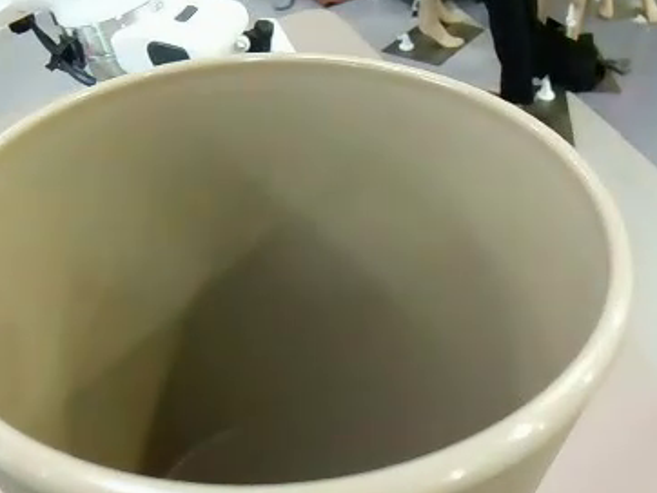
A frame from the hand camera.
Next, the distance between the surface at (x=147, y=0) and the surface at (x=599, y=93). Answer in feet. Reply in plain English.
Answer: Straight line: 6.9 ft.
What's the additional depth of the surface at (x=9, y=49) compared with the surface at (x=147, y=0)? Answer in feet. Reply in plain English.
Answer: The surface at (x=9, y=49) is 9.7 ft farther back.
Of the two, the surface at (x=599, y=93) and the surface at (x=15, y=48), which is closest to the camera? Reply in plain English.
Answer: the surface at (x=599, y=93)
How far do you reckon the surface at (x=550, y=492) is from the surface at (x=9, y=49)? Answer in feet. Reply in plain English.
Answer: roughly 12.4 ft
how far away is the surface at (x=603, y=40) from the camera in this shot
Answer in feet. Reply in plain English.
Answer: The surface at (x=603, y=40) sits about 7.9 ft away.
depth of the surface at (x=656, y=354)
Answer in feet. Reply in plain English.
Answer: I'd estimate 4.5 ft.
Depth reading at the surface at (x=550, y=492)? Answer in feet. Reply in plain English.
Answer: Estimated at 1.3 ft.
